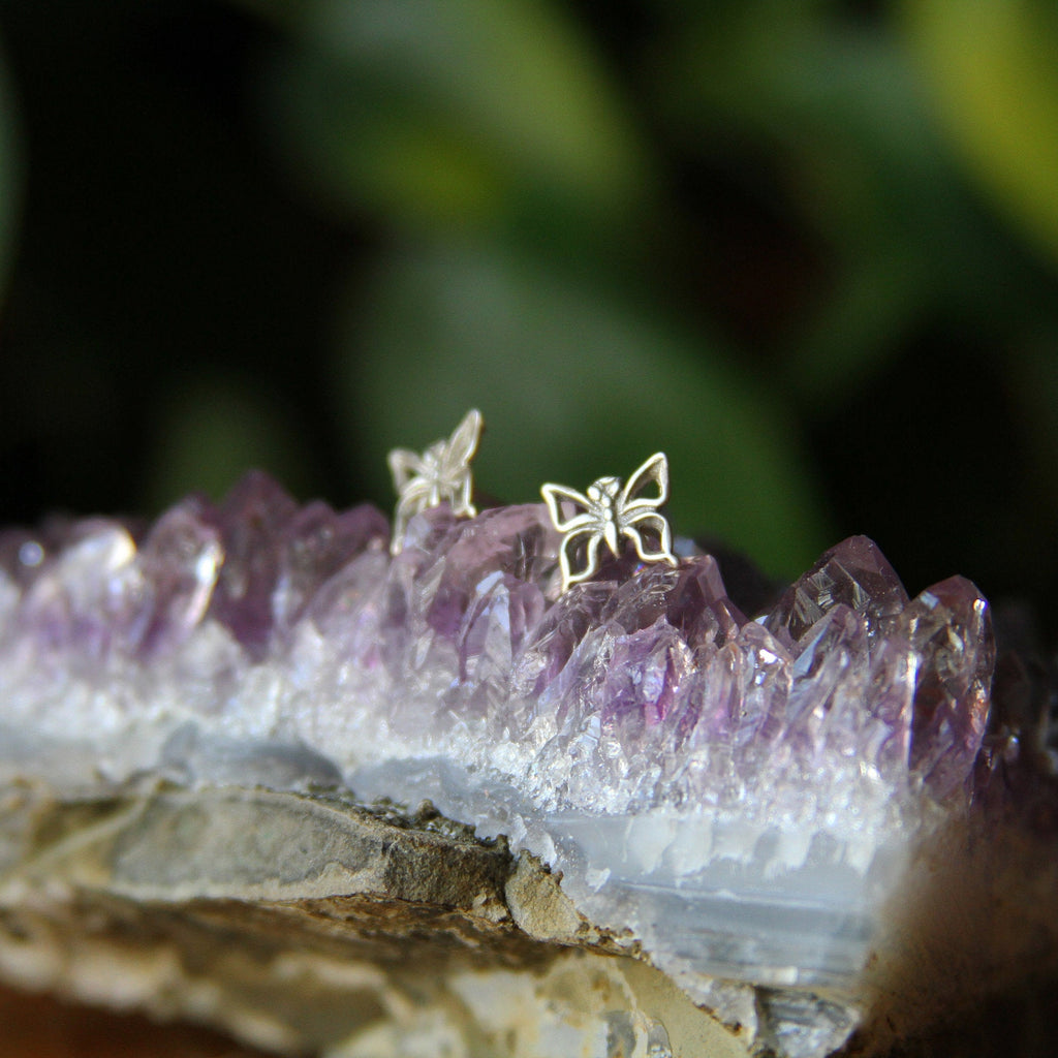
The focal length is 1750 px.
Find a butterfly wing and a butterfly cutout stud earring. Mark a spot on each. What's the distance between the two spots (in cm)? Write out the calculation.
Butterfly wing: pixel (463, 442), depth ≈ 11.0 cm
Butterfly cutout stud earring: pixel (435, 476), depth ≈ 11.2 cm
Offset in the image plane ≈ 0.3 cm
Depth offset = 11.2 - 11.0 = 0.2 cm
Total distance = sqrt(offset in the image plane^2 + depth offset^2) = sqrt(0.3^2 + 0.2^2) = 0.4 cm
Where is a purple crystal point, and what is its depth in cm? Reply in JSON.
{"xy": [951, 680], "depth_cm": 9.4}
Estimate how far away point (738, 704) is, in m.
0.09
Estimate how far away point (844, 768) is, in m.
0.09
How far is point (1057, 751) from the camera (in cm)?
10.5
